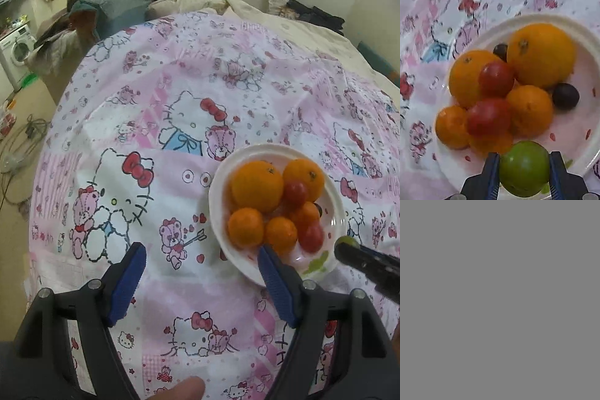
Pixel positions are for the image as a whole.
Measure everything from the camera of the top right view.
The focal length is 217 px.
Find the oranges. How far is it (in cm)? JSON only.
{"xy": [542, 55], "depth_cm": 17.2}
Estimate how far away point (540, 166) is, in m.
0.111
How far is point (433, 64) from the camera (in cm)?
28.2
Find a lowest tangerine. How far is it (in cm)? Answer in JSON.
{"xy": [491, 143], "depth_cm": 17.8}
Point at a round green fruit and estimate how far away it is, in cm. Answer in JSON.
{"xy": [524, 167], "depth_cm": 11.0}
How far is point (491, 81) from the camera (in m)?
0.180
